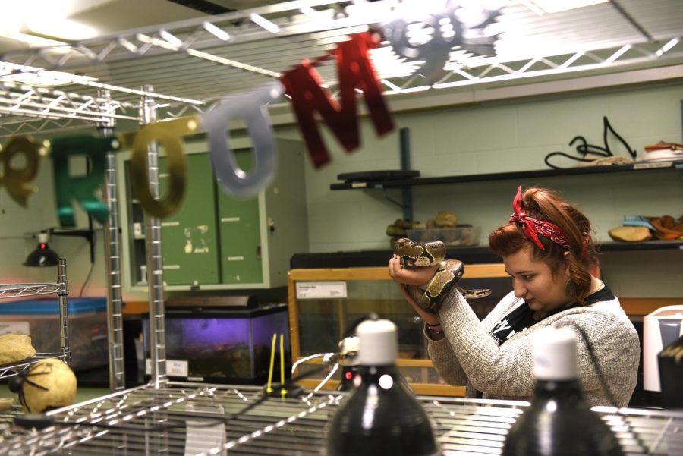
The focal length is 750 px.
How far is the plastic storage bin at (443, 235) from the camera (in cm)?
337.7
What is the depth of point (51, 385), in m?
1.158
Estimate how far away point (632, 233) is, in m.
3.000
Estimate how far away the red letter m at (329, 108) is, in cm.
87.8
